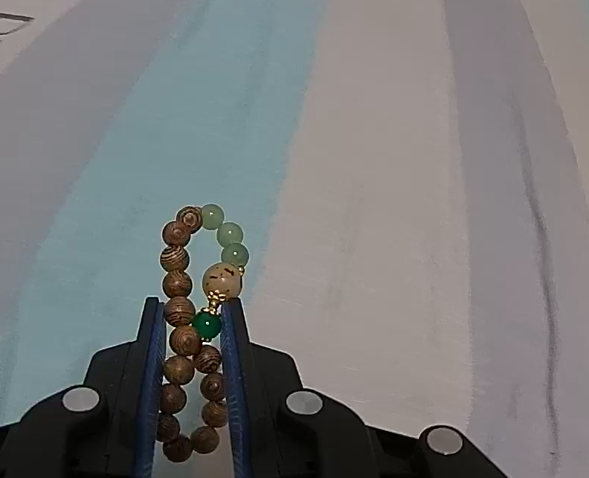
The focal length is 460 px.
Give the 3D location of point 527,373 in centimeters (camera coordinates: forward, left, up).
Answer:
(27.0, -15.9, -9.0)

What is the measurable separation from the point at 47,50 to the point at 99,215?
0.226 meters

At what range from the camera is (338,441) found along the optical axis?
2.87 inches

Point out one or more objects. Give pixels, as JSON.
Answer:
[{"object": "wood bracelet", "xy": [191, 349]}]

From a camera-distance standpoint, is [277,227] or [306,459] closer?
[306,459]

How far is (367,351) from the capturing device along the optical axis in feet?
0.875

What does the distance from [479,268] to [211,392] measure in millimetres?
249

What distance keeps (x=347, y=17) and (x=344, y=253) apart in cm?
29.8

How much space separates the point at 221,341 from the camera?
0.112 m

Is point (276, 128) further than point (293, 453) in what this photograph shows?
Yes

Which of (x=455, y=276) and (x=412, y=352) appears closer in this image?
(x=412, y=352)

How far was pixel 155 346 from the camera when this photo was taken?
0.096 m

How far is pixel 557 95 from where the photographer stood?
17.64 inches

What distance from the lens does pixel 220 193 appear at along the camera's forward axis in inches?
12.35

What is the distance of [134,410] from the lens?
0.076m

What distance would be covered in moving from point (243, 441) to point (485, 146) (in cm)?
37.3

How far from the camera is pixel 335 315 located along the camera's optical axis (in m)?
0.277

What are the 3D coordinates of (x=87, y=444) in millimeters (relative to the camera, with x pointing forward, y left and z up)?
(68, 34, -37)
